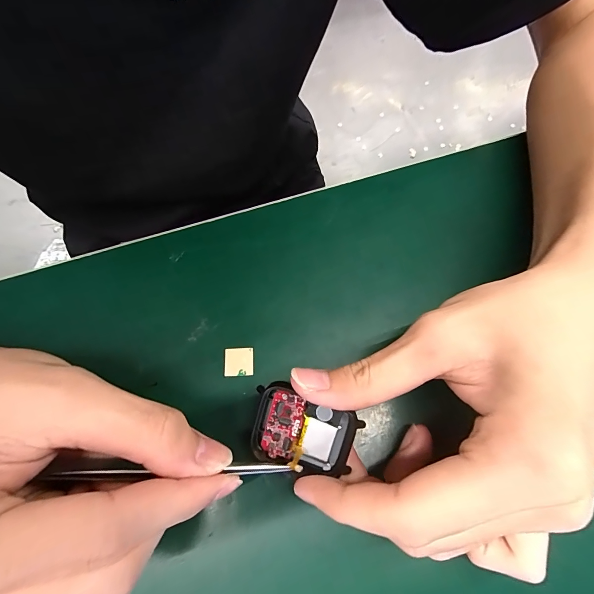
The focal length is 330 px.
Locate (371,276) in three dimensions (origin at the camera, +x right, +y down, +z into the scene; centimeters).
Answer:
(4.7, -1.3, 20.6)

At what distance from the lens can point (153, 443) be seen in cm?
11.8

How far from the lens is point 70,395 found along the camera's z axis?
11.5 cm

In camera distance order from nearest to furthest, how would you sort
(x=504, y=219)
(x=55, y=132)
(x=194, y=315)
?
(x=194, y=315), (x=504, y=219), (x=55, y=132)

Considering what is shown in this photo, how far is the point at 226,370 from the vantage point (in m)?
0.177

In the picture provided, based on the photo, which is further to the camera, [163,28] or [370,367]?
[163,28]

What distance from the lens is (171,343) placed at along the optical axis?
0.182 m

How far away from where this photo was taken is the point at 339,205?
0.226 metres

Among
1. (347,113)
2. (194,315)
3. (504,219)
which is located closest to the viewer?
(194,315)

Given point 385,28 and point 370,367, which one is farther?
point 385,28

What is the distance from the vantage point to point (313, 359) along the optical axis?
0.585ft

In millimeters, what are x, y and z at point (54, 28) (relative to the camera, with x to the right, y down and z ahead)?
(-169, -187, 227)

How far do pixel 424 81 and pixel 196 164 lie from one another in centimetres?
148.4

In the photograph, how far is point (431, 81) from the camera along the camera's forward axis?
139.7 centimetres

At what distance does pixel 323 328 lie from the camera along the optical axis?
7.32 inches

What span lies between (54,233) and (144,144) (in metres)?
0.947

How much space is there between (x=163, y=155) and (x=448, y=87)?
153.1 cm

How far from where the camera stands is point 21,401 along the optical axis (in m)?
0.108

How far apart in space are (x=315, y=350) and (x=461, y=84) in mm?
1805

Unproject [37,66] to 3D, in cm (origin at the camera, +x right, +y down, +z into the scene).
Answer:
(-18.7, -16.6, 23.4)

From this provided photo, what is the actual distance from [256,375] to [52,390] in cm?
9.0

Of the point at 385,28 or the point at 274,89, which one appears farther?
the point at 385,28

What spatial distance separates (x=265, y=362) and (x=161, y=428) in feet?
0.225
